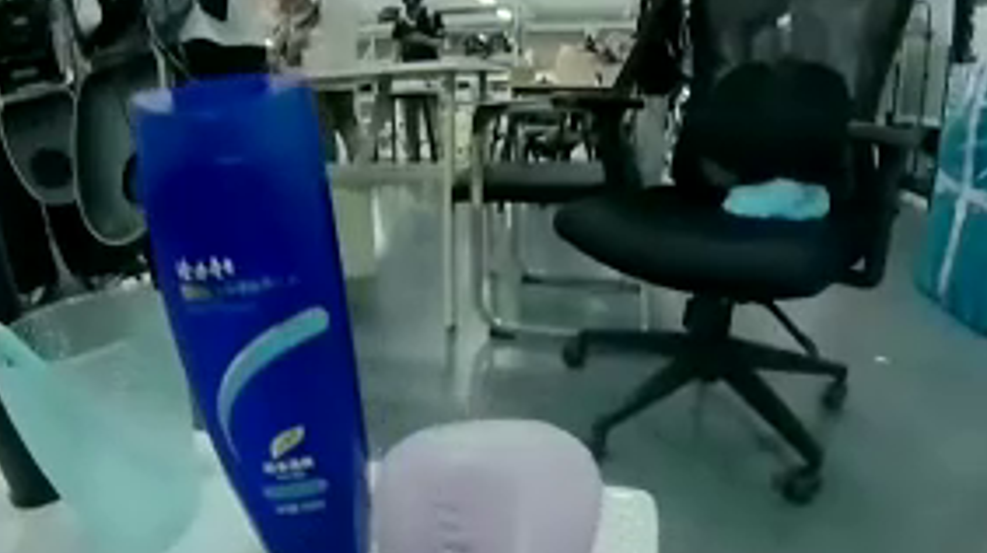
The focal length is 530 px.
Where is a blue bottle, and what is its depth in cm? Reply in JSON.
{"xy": [232, 187], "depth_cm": 13.3}
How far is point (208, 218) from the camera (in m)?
0.133
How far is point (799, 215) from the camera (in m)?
0.856
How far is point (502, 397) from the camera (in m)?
1.173
